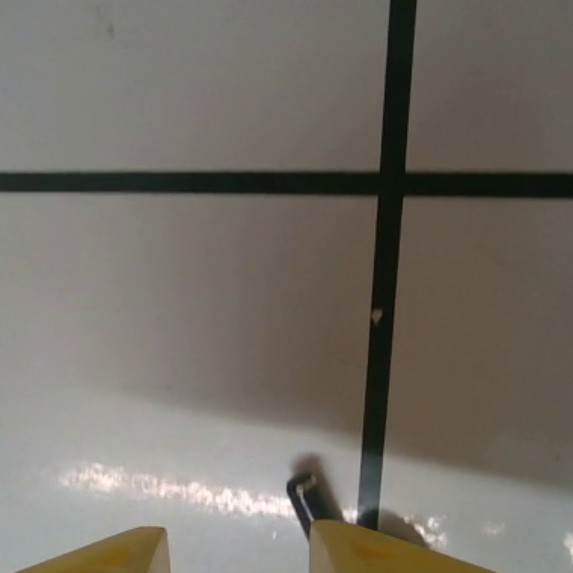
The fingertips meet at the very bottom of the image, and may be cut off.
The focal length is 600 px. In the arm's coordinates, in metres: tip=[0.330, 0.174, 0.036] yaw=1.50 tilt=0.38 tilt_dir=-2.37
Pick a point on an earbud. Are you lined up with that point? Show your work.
Earbud: pixel (297, 499)
Where the gripper would land: (272, 485)
Offset right in the image ≈ 0.005 m
Offset up in the image ≈ -0.002 m
Image right, in the arm's axes = (cos(yaw), sin(yaw)) = (cos(1.50), sin(1.50)) = (0.071, 0.997)
Image up, in the arm's axes = (-sin(yaw), cos(yaw)) = (-0.997, 0.071)
Move = offset right × image right + offset up × image up = 0.005 × (0.071, 0.997) + (-0.002) × (-0.997, 0.071) = (0.002, 0.005) m
New position = tip + move = (0.330, 0.174) + (0.002, 0.005) = (0.332, 0.179) m
Distance to move = √(0.002² + 0.005²) = 0.005 m
Lined up (within 0.02 m)? 0.005 < 0.02, so yes
